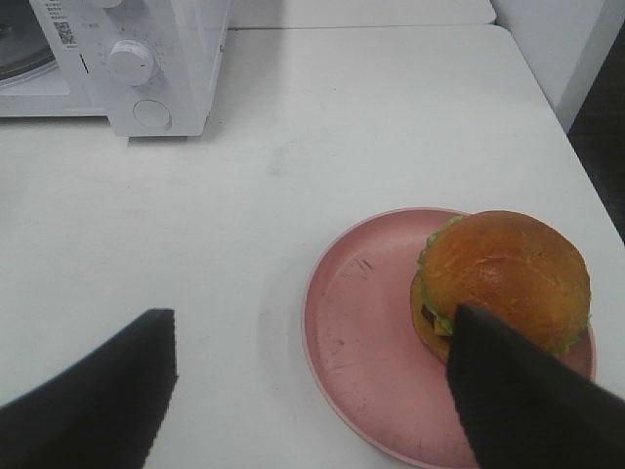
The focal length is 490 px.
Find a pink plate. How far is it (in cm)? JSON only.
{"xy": [361, 332], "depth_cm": 37.8}
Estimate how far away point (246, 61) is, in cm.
63.7
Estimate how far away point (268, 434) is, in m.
0.336
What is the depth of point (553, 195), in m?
0.475
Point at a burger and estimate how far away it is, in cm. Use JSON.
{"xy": [503, 278], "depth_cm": 29.8}
